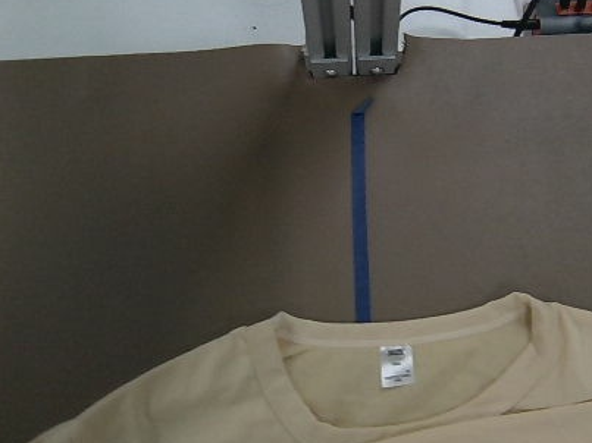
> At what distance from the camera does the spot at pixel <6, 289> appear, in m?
Depth: 0.470 m.
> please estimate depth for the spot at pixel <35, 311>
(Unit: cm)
The spot at pixel <35, 311> sits about 46.3 cm away.
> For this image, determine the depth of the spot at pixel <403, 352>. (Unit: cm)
Roughly 42.7 cm.
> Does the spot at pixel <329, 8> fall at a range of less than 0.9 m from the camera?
yes
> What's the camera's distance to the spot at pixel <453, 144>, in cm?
Depth: 46.8 cm.
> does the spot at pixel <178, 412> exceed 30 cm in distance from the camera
yes
